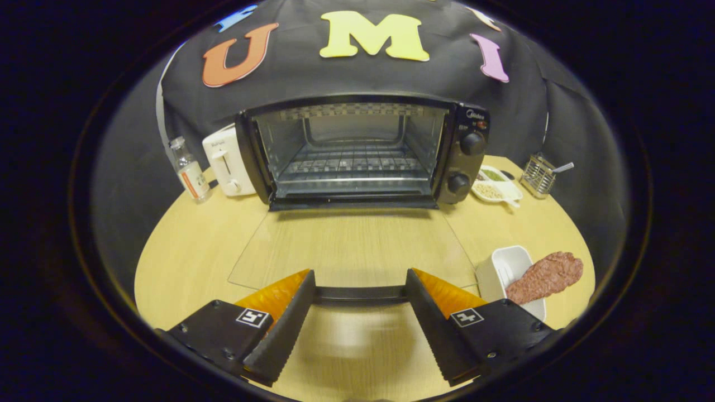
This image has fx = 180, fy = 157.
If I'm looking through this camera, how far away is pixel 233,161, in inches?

About 10.2 inches.

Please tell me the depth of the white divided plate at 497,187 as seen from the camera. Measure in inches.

About 12.7 inches.

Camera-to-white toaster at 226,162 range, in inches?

About 10.1 inches.

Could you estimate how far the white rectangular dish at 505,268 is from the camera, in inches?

About 6.8 inches.

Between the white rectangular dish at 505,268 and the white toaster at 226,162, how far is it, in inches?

About 19.8 inches.

